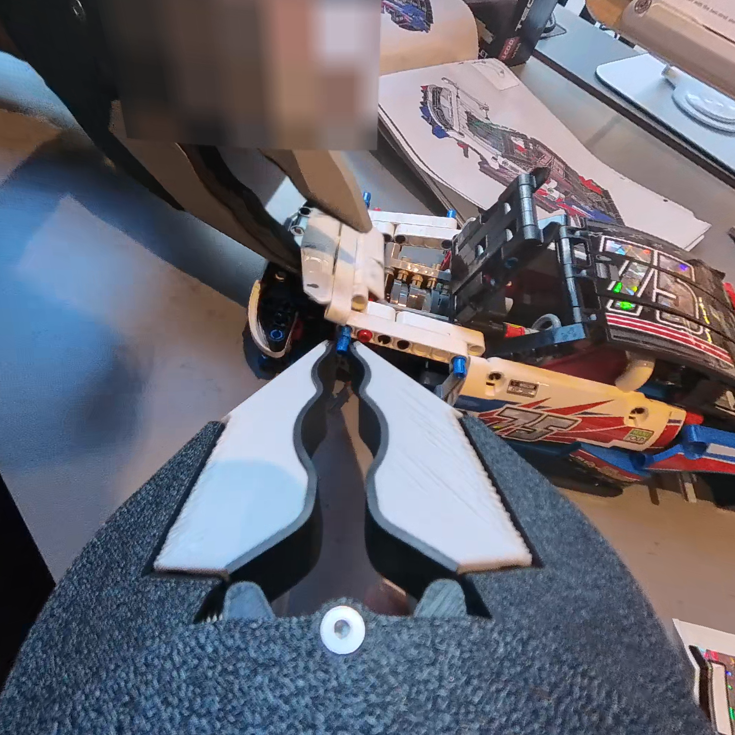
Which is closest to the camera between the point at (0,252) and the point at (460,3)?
the point at (0,252)
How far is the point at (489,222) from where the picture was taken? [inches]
approximately 6.5 in
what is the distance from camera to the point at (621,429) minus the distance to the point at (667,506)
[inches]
approximately -1.3 in
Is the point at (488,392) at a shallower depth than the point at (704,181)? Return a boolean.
true
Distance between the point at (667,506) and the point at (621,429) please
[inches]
approximately 2.8 in
